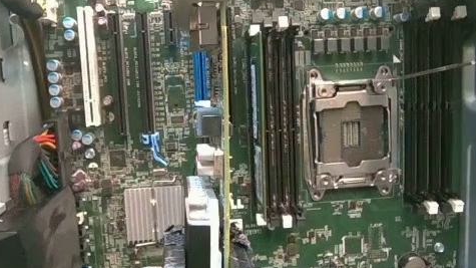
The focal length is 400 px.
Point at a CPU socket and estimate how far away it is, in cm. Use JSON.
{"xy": [350, 116], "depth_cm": 30.6}
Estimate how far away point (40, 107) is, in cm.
29.7
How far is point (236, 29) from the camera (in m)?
0.298
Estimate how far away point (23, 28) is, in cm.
27.0
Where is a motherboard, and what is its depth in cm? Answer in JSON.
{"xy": [345, 152], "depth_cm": 30.8}
